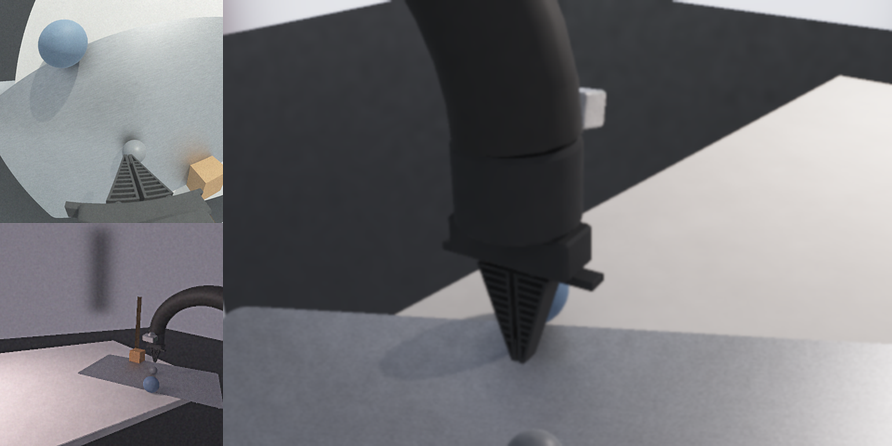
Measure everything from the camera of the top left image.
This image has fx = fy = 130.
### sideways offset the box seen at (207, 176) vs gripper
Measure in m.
0.177 metres to the right

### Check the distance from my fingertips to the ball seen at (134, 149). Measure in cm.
4.7 centimetres

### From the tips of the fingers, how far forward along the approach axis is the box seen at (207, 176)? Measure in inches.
0.9 inches

